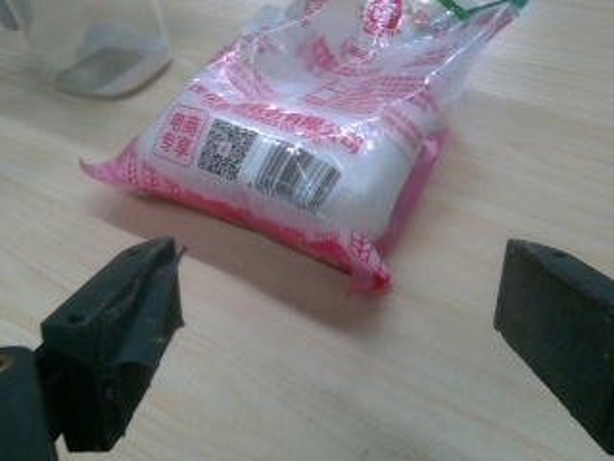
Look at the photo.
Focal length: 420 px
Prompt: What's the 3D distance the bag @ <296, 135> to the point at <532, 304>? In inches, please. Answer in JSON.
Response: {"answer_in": 4.3}

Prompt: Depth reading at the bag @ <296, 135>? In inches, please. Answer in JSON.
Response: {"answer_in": 6.3}

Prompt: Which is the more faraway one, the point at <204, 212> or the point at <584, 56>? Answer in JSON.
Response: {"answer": "point at <584, 56>"}

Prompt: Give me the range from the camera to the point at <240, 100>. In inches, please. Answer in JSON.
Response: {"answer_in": 7.3}

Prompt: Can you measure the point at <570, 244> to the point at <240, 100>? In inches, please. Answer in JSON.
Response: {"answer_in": 6.3}

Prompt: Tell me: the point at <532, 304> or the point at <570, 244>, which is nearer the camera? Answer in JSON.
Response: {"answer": "point at <532, 304>"}

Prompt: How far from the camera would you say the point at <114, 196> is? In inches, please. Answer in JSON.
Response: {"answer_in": 8.3}

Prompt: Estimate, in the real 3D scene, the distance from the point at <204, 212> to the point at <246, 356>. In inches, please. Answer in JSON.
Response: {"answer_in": 3.1}

